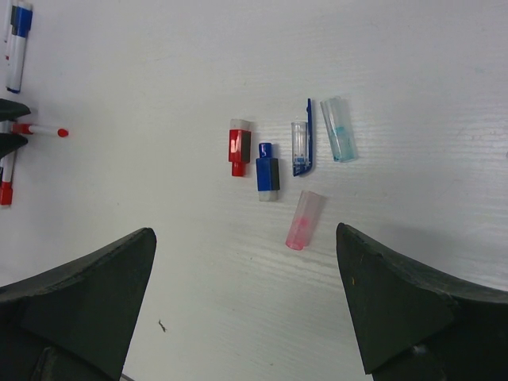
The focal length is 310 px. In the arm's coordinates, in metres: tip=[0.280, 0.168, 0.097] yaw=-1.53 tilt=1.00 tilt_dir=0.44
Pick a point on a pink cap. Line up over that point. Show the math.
Pink cap: pixel (304, 220)
Spot straight below the gripper: (300, 223)
Error right in the image ≈ 0.003 m
Error up in the image ≈ 0.003 m
Image right, in the arm's axes = (cos(yaw), sin(yaw)) = (cos(-1.53), sin(-1.53)) = (0.041, -0.999)
Image up, in the arm's axes = (-sin(yaw), cos(yaw)) = (0.999, 0.041)
Move = error right × image right + error up × image up = 0.003 × (0.041, -0.999) + 0.003 × (0.999, 0.041) = (0.003, -0.003) m
Target = tip + move = (0.280, 0.168) + (0.003, -0.003) = (0.283, 0.165) m
Length of the move = √(0.003² + (-0.003)²) = 0.004 m
Already lined up (within 0.02 m)? 0.004 < 0.02, so yes
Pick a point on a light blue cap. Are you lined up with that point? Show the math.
Light blue cap: pixel (338, 140)
Spot straight below the gripper: (300, 223)
Error right in the image ≈ 0.028 m
Error up in the image ≈ 0.051 m
Image right, in the arm's axes = (cos(yaw), sin(yaw)) = (cos(-1.53), sin(-1.53)) = (0.041, -0.999)
Image up, in the arm's axes = (-sin(yaw), cos(yaw)) = (0.999, 0.041)
Move = error right × image right + error up × image up = 0.028 × (0.041, -0.999) + 0.051 × (0.999, 0.041) = (0.052, -0.026) m
Target = tip + move = (0.280, 0.168) + (0.052, -0.026) = (0.332, 0.142) m
Length of the move = √(0.052² + (-0.026)²) = 0.058 m
Lined up (within 0.02 m)? 0.058 ≥ 0.02, so no
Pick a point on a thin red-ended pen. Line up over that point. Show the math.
Thin red-ended pen: pixel (44, 130)
Spot straight below the gripper: (300, 223)
Error right in the image ≈ -0.331 m
Error up in the image ≈ 0.103 m
Image right, in the arm's axes = (cos(yaw), sin(yaw)) = (cos(-1.53), sin(-1.53)) = (0.041, -0.999)
Image up, in the arm's axes = (-sin(yaw), cos(yaw)) = (0.999, 0.041)
Move = error right × image right + error up × image up = -0.331 × (0.041, -0.999) + 0.103 × (0.999, 0.041) = (0.089, 0.335) m
Target = tip + move = (0.280, 0.168) + (0.089, 0.335) = (0.369, 0.503) m
Length of the move = √(0.089² + 0.335²) = 0.347 m
Already lined up (within 0.02 m)? 0.347 ≥ 0.02, so no
